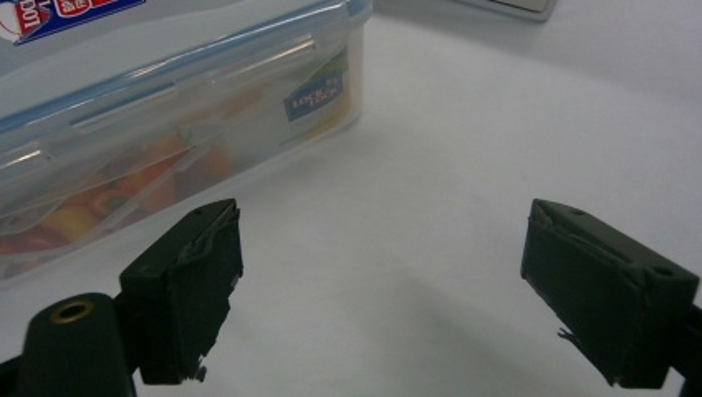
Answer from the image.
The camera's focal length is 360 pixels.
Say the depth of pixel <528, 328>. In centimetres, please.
12.9 cm

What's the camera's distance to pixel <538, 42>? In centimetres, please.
21.2 cm

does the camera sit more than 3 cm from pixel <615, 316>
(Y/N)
Y

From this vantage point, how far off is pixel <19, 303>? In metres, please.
0.145 m

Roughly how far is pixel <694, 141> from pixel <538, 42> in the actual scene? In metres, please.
0.094 m

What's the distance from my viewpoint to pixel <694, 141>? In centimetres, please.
16.8 cm

